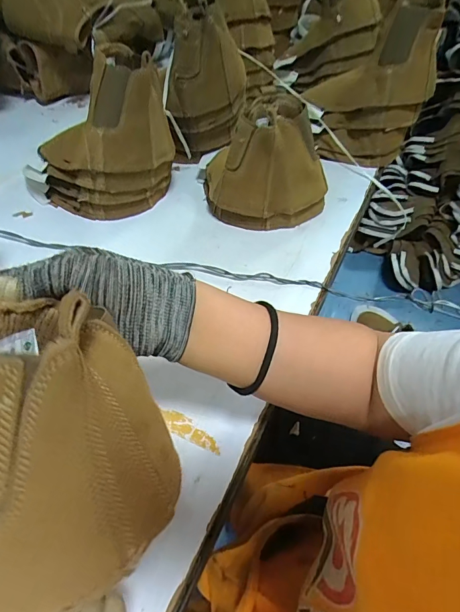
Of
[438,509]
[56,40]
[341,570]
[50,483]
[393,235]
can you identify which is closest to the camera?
[50,483]

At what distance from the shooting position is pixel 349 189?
65.7 cm

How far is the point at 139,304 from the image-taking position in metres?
0.25

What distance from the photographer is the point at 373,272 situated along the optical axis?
5.742 feet

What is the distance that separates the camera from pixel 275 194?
0.55 meters

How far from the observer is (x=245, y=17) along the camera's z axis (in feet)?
2.42

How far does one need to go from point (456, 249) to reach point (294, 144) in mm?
1407

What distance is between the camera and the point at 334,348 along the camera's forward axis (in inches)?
12.68

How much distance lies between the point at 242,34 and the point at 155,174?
345 mm

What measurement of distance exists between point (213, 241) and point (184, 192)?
0.510 ft

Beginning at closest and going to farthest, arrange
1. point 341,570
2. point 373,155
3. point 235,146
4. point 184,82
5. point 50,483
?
point 50,483
point 341,570
point 235,146
point 184,82
point 373,155

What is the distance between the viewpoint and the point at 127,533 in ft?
0.66

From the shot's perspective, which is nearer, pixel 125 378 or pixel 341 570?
pixel 125 378

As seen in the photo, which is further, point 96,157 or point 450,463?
point 96,157

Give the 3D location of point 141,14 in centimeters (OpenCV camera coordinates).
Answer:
(-21.1, -69.5, 93.0)

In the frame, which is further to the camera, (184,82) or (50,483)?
(184,82)

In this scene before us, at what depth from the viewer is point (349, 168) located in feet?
2.41

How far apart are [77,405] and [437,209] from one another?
182.9cm

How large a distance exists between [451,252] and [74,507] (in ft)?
5.89

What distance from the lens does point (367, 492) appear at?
10.73 inches

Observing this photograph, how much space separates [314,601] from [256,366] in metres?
0.17

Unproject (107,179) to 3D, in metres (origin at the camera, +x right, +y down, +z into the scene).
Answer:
(-0.173, -0.180, 0.553)

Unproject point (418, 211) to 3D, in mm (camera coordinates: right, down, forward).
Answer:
(813, -409, 1684)
